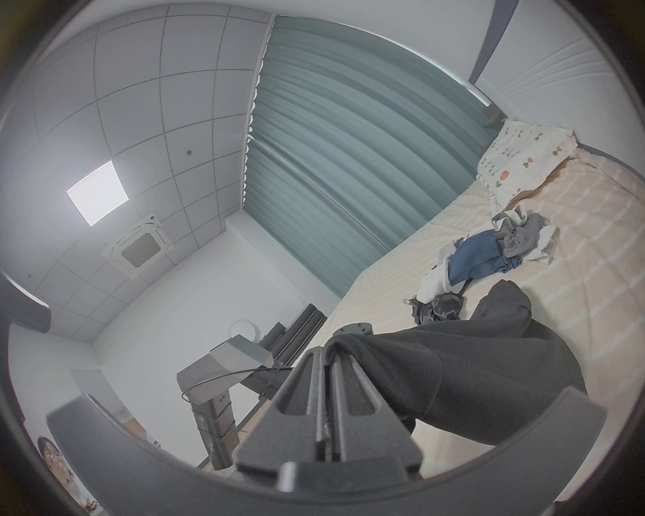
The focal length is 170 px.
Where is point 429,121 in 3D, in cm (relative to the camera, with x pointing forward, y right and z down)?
(104.0, 87.6, -110.7)

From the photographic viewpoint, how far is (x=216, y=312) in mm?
2778

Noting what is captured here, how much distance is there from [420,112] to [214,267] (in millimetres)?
3820

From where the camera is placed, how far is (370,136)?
140.0 centimetres

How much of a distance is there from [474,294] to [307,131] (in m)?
2.088

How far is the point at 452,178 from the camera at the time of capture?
3.955 ft

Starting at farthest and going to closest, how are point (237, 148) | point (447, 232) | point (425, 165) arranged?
point (237, 148) > point (425, 165) > point (447, 232)

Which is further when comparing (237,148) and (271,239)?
(271,239)

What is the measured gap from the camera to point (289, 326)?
308.0 centimetres

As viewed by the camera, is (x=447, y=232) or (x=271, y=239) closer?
(x=447, y=232)

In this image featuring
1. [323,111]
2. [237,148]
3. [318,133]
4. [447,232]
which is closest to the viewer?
[447,232]

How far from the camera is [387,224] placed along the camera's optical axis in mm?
1879

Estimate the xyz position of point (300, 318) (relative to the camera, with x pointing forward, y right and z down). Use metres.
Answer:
(2.960, -0.381, 1.063)

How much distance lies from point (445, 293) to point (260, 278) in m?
3.250

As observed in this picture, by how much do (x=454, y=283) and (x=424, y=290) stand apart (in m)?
0.100

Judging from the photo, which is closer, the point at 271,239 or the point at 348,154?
the point at 348,154

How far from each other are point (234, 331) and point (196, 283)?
117.2 cm

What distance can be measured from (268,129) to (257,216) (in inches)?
70.22

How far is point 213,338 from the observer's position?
257.8 cm

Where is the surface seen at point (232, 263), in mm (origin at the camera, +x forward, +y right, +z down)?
(3243, -1785, 108)

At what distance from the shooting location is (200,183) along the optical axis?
2160 millimetres

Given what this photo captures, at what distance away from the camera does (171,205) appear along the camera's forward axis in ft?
6.330

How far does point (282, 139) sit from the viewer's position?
1931 millimetres
